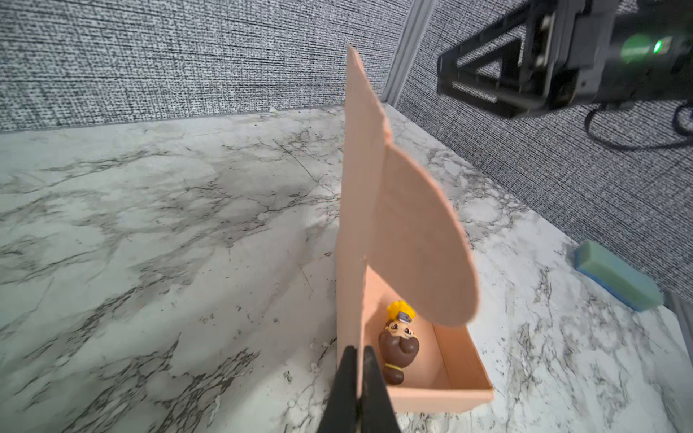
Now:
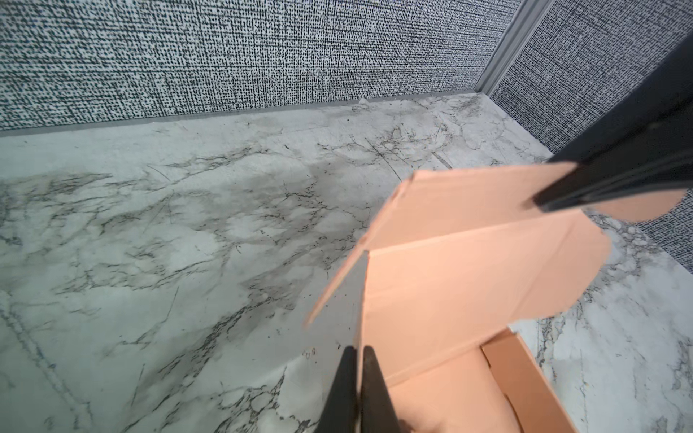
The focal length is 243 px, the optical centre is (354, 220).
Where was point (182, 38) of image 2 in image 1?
[58, 48]
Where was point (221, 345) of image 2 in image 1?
[105, 323]
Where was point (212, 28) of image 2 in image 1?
[94, 40]
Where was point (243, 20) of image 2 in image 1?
[129, 33]
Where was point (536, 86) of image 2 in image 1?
[426, 94]
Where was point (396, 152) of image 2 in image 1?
[304, 150]
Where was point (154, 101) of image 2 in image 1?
[28, 112]
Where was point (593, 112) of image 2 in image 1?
[469, 110]
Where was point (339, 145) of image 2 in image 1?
[245, 146]
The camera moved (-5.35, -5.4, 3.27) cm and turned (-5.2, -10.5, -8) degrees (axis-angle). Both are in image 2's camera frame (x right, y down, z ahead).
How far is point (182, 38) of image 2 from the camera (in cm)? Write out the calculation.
In image 1: (58, 48)
Lens distortion: small, but non-square pixels can throw off triangulation
Depth ~ 26.3 cm
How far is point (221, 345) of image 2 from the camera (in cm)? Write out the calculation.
In image 1: (105, 323)
Lens distortion: small, but non-square pixels can throw off triangulation
Depth ~ 17.0 cm
